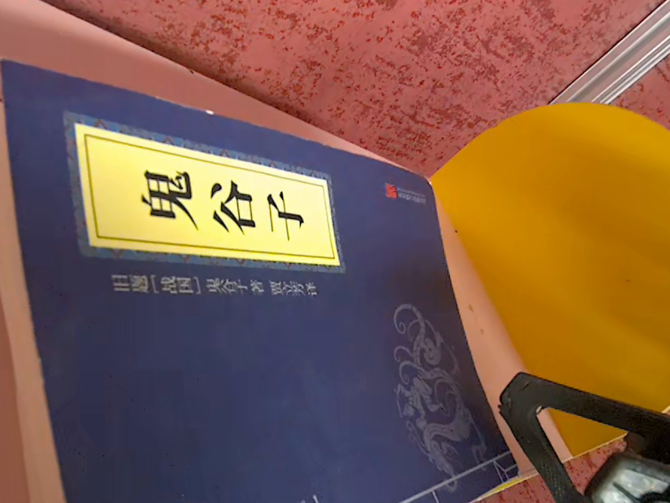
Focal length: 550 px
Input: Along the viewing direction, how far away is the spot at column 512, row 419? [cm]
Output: 22.7 centimetres
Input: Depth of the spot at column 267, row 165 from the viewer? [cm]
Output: 18.4 centimetres
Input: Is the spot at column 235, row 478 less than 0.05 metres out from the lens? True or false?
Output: false
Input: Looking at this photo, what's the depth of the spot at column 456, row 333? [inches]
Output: 9.3 inches
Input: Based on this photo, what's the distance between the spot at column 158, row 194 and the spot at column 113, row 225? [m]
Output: 0.018 metres
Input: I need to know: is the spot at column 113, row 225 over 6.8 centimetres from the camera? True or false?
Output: true
